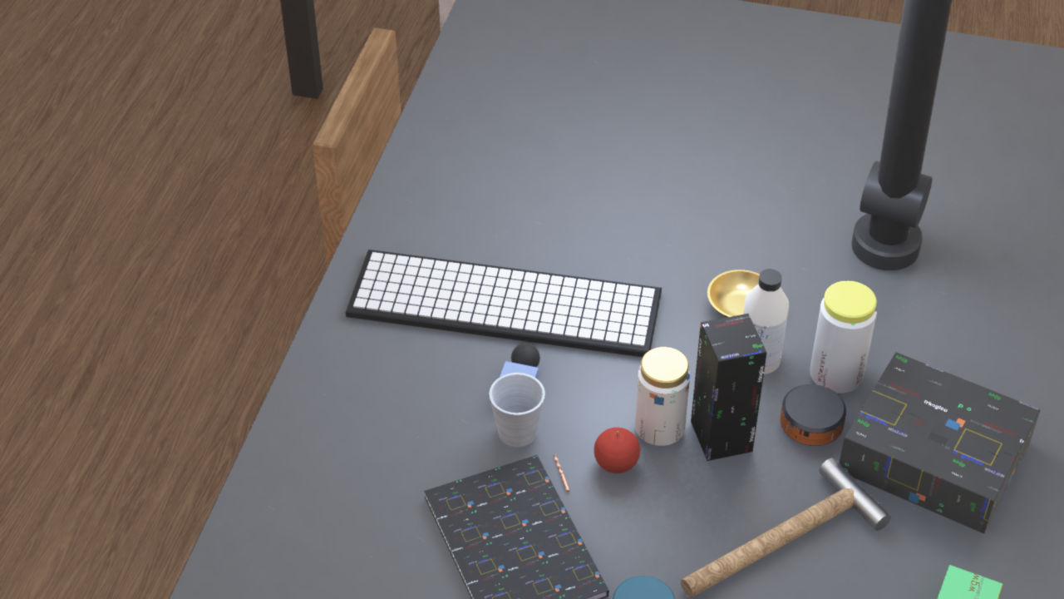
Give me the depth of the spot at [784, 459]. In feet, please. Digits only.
7.5

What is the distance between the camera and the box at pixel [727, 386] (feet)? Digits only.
7.1

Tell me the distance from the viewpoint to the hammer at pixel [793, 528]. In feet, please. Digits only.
7.1

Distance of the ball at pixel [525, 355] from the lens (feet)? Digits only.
7.7

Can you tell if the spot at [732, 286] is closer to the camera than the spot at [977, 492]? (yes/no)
no

